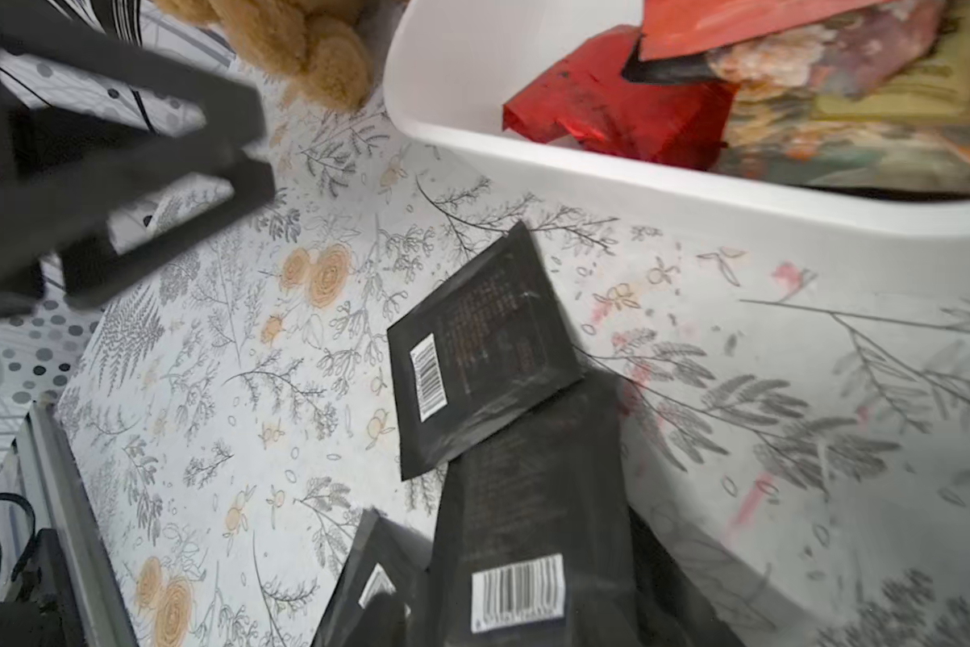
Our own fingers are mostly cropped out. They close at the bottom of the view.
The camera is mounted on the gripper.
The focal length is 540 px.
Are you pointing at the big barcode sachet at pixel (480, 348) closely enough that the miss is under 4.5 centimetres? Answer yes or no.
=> yes
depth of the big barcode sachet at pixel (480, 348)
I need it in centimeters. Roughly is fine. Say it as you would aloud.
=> twenty-three centimetres
